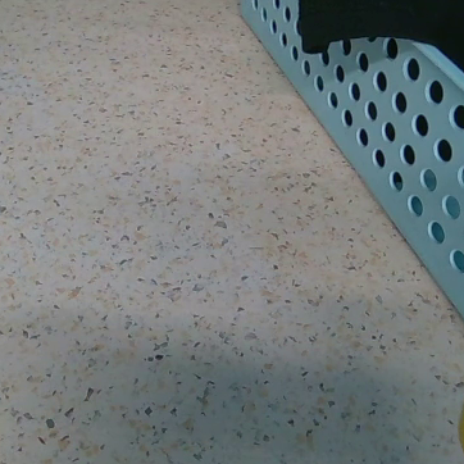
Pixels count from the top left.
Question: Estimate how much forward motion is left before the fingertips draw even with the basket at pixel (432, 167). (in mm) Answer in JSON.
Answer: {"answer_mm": 114}

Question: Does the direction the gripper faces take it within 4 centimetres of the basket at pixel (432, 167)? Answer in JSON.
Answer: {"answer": false}

